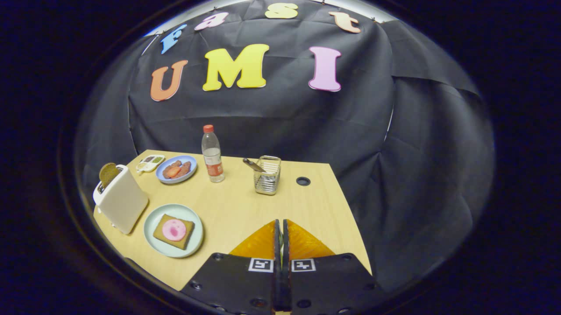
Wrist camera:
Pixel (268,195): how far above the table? 0.0 in
